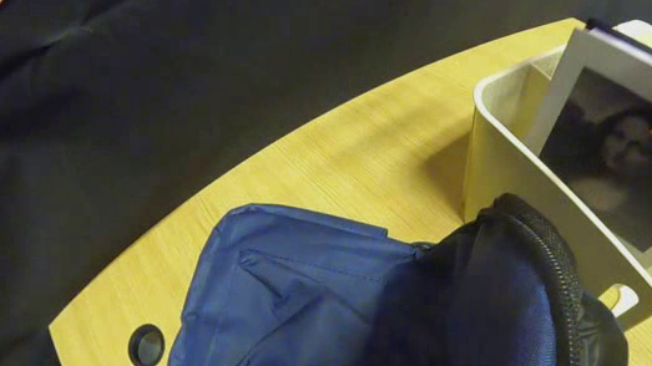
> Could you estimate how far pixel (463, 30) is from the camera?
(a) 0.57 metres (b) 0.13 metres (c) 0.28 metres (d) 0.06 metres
a
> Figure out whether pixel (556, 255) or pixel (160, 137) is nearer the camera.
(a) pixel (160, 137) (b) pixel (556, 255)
b
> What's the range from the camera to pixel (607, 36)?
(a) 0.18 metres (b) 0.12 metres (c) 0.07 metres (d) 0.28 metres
a
